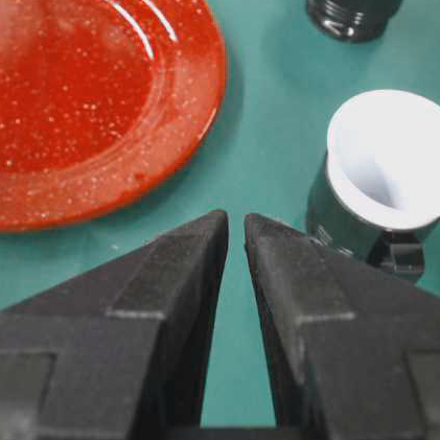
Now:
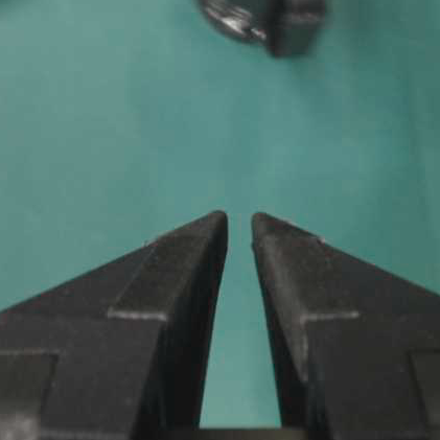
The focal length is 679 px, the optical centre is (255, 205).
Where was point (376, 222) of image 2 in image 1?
out of view
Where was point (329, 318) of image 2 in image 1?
on the gripper
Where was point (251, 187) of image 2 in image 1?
hidden
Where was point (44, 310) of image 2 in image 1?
on the gripper
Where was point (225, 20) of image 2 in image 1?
hidden
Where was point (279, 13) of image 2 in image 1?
[379, 258]
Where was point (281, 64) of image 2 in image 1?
hidden
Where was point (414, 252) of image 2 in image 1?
out of view
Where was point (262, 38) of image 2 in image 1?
hidden
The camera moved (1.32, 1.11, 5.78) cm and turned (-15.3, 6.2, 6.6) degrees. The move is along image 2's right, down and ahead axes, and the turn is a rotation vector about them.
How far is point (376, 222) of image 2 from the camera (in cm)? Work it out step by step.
Same point in image 1: out of view, so can't triangulate
Depth ≈ 33.4 cm
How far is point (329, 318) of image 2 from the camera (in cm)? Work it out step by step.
Same point in image 1: it moves with the camera, so can't triangulate
Depth ≈ 8.6 cm
